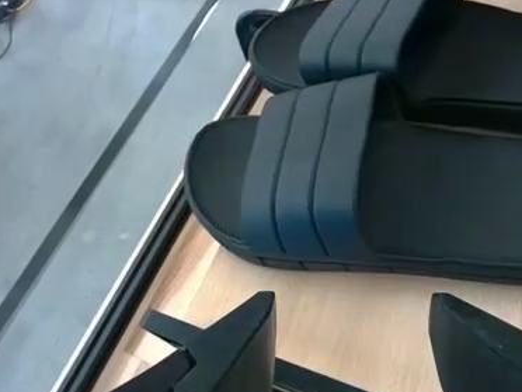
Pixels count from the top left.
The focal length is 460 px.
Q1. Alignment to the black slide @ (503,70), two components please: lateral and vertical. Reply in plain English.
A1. Approximately 11.0 cm to the right and 5.4 cm up.

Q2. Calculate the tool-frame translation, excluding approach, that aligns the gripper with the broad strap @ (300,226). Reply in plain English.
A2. The in-plane displacement from the gripper axis to the broad strap @ (300,226) amounts to 1.7 cm to the left and 2.7 cm down.

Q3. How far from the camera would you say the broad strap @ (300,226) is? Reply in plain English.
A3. Estimated at 24.9 cm.

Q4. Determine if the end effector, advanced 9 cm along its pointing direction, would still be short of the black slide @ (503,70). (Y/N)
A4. Y

